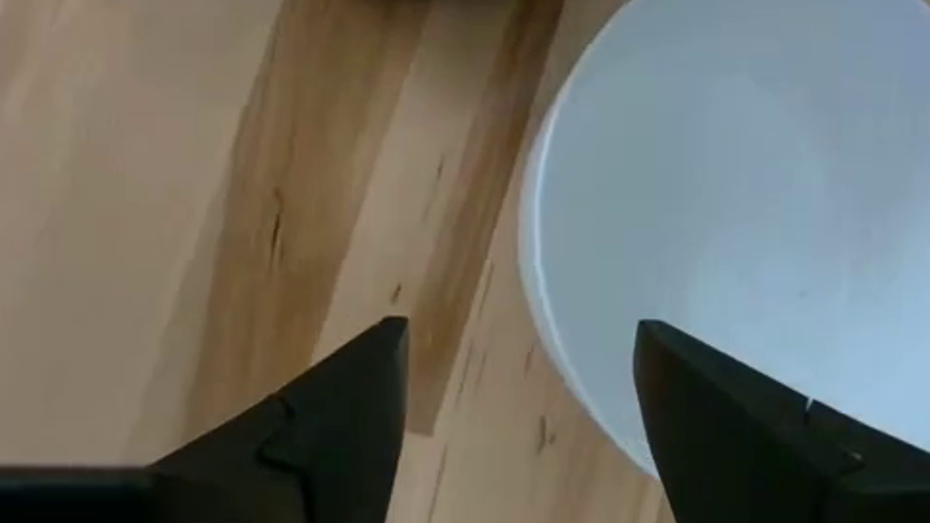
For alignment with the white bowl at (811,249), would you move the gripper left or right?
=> right
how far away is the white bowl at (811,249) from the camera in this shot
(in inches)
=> approximately 8.1 in
